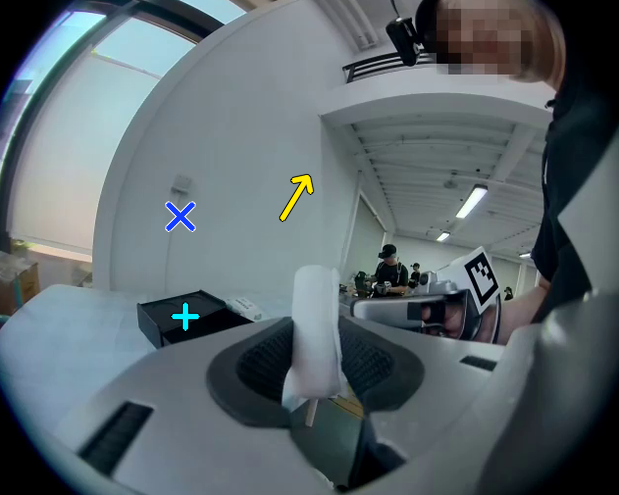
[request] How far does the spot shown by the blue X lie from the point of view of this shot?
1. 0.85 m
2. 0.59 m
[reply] 2.
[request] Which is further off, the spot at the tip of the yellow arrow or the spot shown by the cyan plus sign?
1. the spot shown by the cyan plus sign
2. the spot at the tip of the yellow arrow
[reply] 2.
